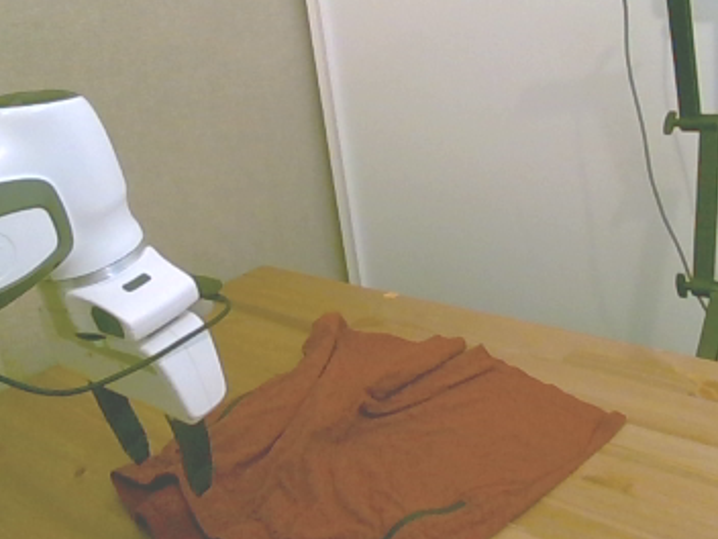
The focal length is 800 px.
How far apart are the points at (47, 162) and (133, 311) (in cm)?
12.0
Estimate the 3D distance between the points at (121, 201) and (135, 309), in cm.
8.4
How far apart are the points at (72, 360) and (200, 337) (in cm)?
16.8
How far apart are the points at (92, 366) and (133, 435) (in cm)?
8.8
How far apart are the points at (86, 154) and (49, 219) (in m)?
0.057
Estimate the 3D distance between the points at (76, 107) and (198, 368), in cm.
21.0
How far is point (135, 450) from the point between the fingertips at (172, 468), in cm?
4.2
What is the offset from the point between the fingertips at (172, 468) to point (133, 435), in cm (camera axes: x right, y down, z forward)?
-3.8, -2.4, 1.4
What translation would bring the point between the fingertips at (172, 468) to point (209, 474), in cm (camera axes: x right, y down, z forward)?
3.9, -0.6, -3.0
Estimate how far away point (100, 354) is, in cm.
65.4
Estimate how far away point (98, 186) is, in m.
0.583
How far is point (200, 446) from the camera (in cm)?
65.9
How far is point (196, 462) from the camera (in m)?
0.659
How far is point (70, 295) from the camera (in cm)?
59.3
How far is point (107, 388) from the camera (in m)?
0.695
